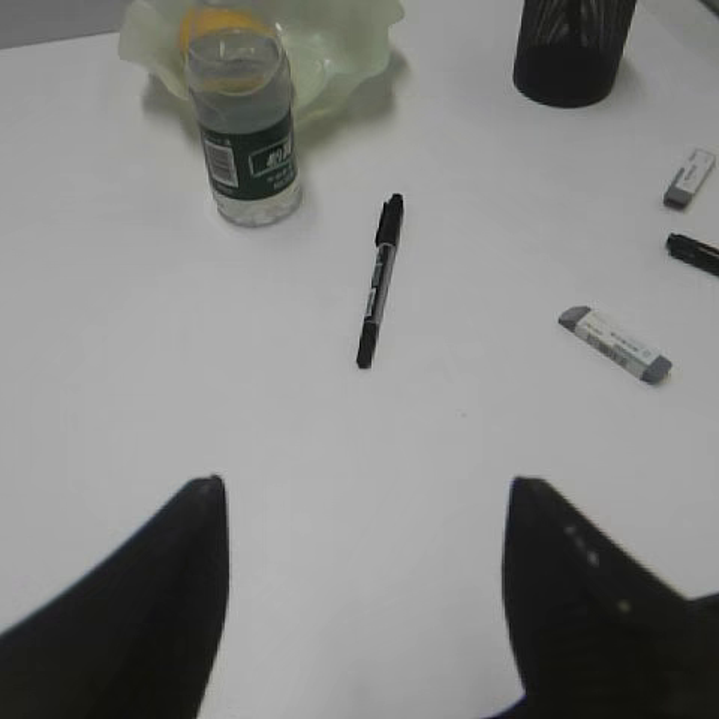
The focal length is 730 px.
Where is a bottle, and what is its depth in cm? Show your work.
Pixel: (235, 60)
Opposite edges: (197, 119), (291, 101)
Span in pixels = sqrt((291 - 197)^2 + (119 - 101)^2) = 96 px
Actual span ≈ 5.7 cm
Depth = focal length * actual span / span in pixels = 730 * 5.7 / 96 = 43.3 cm
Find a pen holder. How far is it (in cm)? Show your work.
Pixel: (572, 38)
Opposite edges: (518, 40), (620, 57)
Span in pixels = sqrt((620 - 518)^2 + (57 - 40)^2) = 103 px
Actual span ≈ 7.4 cm
Depth = focal length * actual span / span in pixels = 730 * 7.4 / 103 = 52.4 cm
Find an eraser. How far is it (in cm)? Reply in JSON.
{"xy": [698, 165], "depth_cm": 49.4}
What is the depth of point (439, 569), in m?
0.347
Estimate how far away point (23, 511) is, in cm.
37.3
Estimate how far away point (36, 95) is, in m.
0.596
